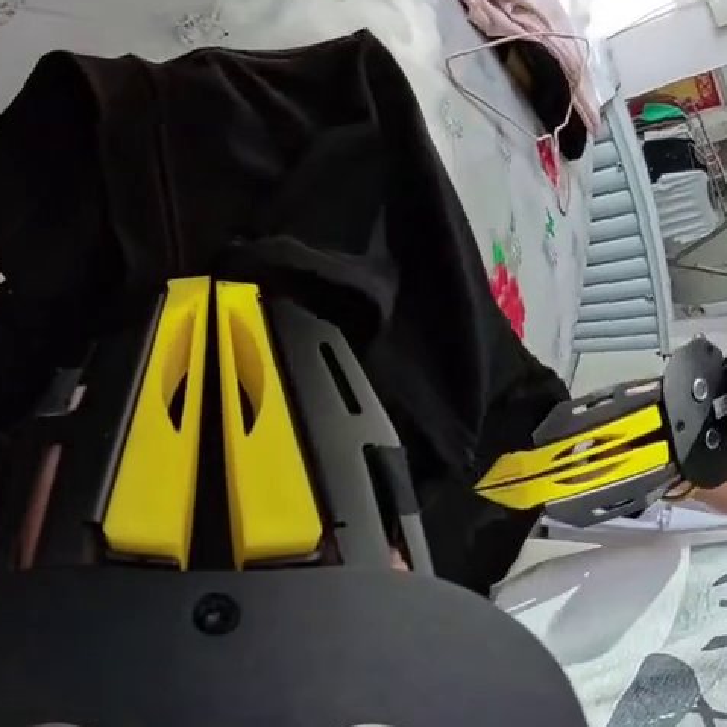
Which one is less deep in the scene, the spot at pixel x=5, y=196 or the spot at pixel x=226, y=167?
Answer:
the spot at pixel x=5, y=196
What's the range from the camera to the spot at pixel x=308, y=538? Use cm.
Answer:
approximately 7 centimetres
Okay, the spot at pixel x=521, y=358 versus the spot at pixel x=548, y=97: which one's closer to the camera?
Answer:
the spot at pixel x=521, y=358
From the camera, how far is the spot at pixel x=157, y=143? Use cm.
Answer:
approximately 13 centimetres
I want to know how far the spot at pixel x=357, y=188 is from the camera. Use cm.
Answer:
approximately 22 centimetres
